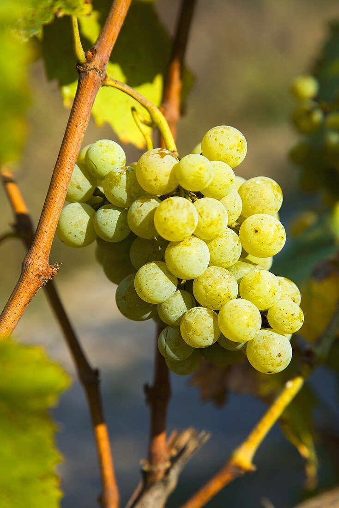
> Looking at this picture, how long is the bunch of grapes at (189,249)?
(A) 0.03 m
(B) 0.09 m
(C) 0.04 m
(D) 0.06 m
B
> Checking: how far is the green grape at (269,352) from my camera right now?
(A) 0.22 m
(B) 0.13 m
A
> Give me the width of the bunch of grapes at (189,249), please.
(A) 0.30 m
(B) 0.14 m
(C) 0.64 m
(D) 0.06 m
D
